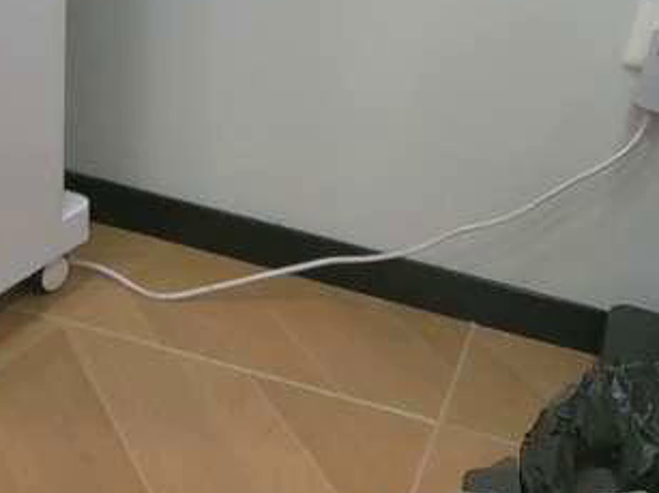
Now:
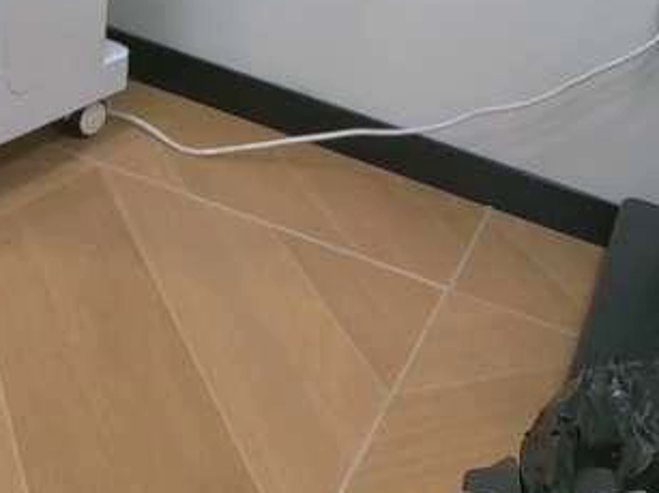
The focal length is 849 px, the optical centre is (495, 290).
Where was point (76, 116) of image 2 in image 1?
[37, 276]
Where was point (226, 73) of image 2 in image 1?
[193, 209]
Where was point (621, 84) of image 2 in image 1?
[598, 192]
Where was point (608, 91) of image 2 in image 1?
[585, 199]
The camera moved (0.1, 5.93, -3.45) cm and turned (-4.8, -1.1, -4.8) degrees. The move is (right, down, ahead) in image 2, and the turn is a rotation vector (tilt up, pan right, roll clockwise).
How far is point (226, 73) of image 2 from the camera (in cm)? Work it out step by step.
Match in image 1: (193, 209)
Lens distortion: small
With the camera's turn undone = (193, 209) rotated by (4.8, 1.1, 4.8) degrees = (218, 113)
Disparity in y = 113 - 73 = 40 px
Pixels from centre = 113 - 290 = -177 px
Depth = (focal length × move down - pixels from centre × move ahead) / disparity = (849 × 5.93 - (-177) × (-3.45)) / 40 = (5034.57 - 610.65) / 40 = 4423.92 / 40 = 110.6 cm
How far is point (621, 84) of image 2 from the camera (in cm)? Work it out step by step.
Match in image 1: (598, 192)
Lens distortion: small
With the camera's turn undone = (598, 192) rotated by (4.8, 1.1, 4.8) degrees = (627, 129)
Disparity in y = 129 - 84 = 45 px
Pixels from centre = 129 - 290 = -161 px
Depth = (focal length × move down - pixels from centre × move ahead) / disparity = (849 × 5.93 - (-161) × (-3.45)) / 45 = (5034.57 - 555.45) / 45 = 4479.12 / 45 = 99.5 cm
